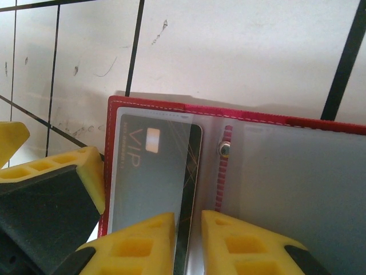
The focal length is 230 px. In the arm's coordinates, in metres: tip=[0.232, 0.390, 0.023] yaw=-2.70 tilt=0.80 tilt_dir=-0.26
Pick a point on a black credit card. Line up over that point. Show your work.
Black credit card: at (155, 172)
Spot straight below the gripper: (194, 220)
Gap right in the picture ≈ -0.021 m
Gap up in the picture ≈ 0.020 m
Picture right, in the arm's axes = (cos(yaw), sin(yaw)) = (cos(-2.70), sin(-2.70)) = (-0.904, -0.427)
Picture up, in the arm's axes = (-sin(yaw), cos(yaw)) = (0.427, -0.904)
Move = gap right × picture right + gap up × picture up = -0.021 × (-0.904, -0.427) + 0.020 × (0.427, -0.904) = (0.028, -0.009) m
Target = tip + move = (0.232, 0.390) + (0.028, -0.009) = (0.260, 0.381) m
Length of the move = √(0.028² + (-0.009)²) = 0.029 m
Already lined up (within 0.02 m)? 0.029 ≥ 0.02, so no
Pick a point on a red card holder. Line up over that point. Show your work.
Red card holder: at (274, 122)
Spot straight below the gripper: (194, 220)
Gap right in the picture ≈ 0.033 m
Gap up in the picture ≈ 0.040 m
Picture right, in the arm's axes = (cos(yaw), sin(yaw)) = (cos(-2.70), sin(-2.70)) = (-0.904, -0.427)
Picture up, in the arm's axes = (-sin(yaw), cos(yaw)) = (0.427, -0.904)
Move = gap right × picture right + gap up × picture up = 0.033 × (-0.904, -0.427) + 0.040 × (0.427, -0.904) = (-0.013, -0.050) m
Target = tip + move = (0.232, 0.390) + (-0.013, -0.050) = (0.219, 0.340) m
Length of the move = √((-0.013)² + (-0.050)²) = 0.052 m
Already lined up (within 0.02 m)? 0.052 ≥ 0.02, so no
